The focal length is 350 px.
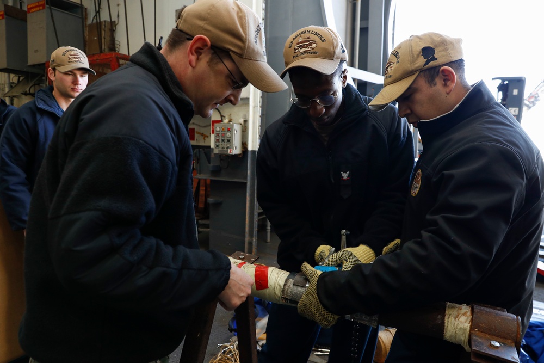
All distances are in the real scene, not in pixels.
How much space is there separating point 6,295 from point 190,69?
6.32 ft

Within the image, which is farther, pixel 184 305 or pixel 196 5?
pixel 196 5

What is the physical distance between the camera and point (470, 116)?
1082 millimetres

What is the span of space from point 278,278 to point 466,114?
30.8 inches

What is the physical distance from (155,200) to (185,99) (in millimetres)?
260

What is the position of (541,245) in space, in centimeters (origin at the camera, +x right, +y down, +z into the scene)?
(313, 74, 410)

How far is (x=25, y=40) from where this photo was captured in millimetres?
5750

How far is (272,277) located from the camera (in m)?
1.15

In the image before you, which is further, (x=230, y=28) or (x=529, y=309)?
(x=529, y=309)

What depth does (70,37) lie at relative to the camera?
5.36 metres

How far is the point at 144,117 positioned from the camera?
0.69m

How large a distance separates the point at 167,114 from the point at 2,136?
2.03 metres

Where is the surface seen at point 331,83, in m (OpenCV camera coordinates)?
(0.23, -0.39, 1.39)

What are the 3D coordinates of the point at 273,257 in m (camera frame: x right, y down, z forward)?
(0.02, 0.87, 4.05)

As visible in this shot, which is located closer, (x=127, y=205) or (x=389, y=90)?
(x=127, y=205)

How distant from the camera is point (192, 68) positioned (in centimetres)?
92

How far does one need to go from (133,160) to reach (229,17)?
19.2 inches

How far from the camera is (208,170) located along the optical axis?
4.38 metres

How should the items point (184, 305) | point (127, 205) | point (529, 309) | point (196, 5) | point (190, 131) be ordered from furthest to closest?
point (190, 131) > point (529, 309) > point (196, 5) > point (184, 305) > point (127, 205)

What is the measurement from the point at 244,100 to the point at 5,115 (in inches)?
87.9

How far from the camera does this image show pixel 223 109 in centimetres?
414

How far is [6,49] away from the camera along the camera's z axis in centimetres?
550

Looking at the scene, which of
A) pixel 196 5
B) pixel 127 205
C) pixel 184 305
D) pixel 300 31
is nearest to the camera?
pixel 127 205
